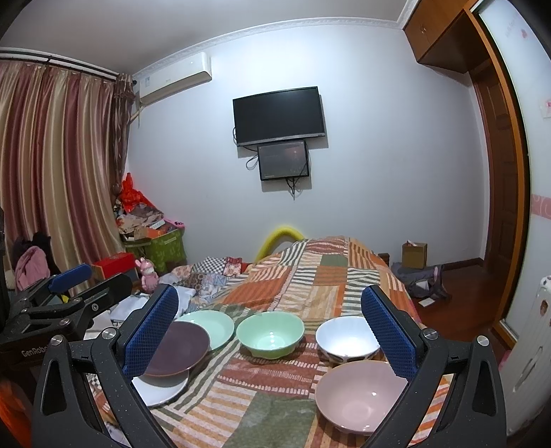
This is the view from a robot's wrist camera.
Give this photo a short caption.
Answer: Bowls on a striped cover in a room
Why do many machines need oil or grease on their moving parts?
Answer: It reduces friction and wear between the parts.
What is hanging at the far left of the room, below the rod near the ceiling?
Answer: Striped curtains
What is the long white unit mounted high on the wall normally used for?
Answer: Cooling the room
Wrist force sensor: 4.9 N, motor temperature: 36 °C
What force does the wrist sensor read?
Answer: 4.9 N
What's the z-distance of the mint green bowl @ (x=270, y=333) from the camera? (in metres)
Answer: 0.47
